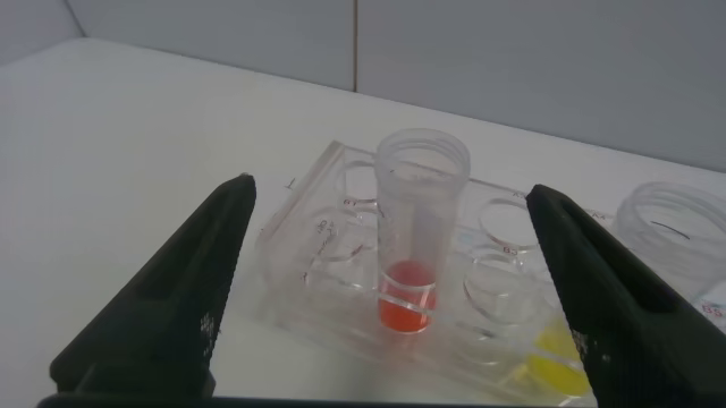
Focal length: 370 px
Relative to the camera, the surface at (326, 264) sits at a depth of 22.9 centimetres.
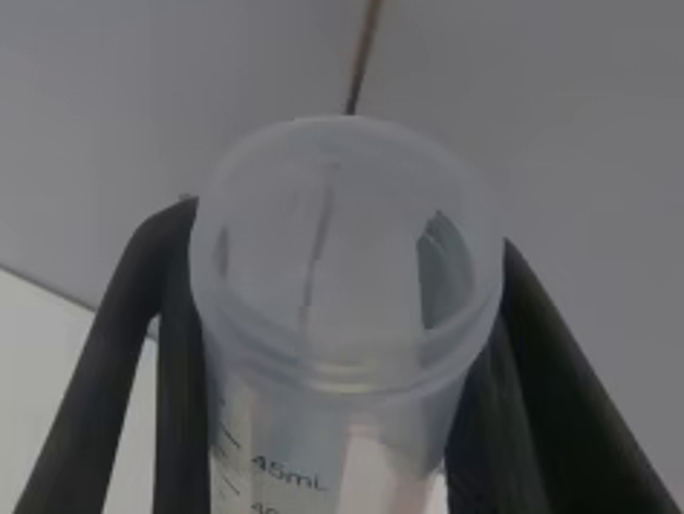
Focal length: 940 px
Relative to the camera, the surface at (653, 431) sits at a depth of 38.2 centimetres.
